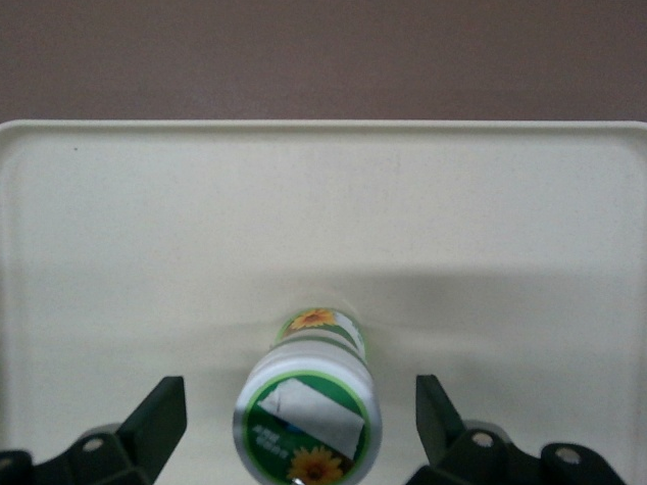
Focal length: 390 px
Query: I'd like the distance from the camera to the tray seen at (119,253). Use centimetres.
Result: about 22.6 cm
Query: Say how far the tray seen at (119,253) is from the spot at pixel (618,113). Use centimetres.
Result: about 28.7 cm
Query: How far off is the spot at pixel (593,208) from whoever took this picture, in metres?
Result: about 0.211 m
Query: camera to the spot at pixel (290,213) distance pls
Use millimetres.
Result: about 219 mm
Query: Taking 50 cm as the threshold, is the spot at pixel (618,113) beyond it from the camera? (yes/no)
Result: no
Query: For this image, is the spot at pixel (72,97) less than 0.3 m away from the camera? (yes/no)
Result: yes
